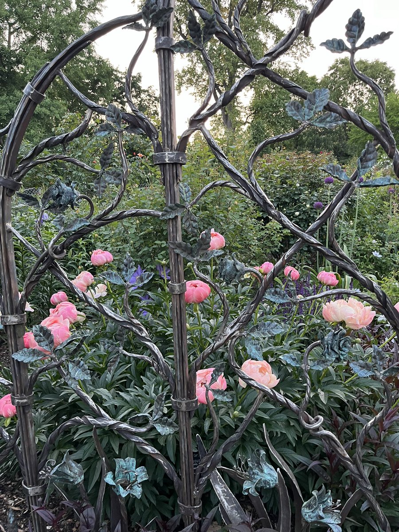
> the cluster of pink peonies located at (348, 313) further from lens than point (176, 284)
yes
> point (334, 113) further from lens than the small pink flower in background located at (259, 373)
no
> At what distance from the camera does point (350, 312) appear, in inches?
I'd estimate 69.5 inches.
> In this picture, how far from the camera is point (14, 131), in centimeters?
Roughly 145.6 centimeters.
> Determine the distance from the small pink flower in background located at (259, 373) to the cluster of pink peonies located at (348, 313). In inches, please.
About 18.0 inches, straight-line.
